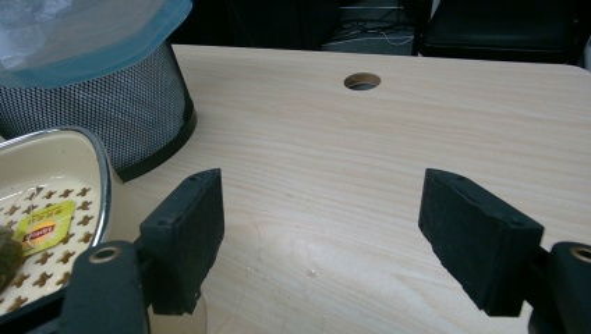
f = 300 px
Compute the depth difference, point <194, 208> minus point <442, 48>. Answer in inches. About -34.7 in
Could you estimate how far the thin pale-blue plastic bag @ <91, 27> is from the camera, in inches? About 8.8 in
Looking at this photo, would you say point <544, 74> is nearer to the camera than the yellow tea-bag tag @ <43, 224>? No
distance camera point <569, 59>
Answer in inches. About 32.8 in
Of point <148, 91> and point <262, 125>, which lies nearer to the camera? Point <148, 91>
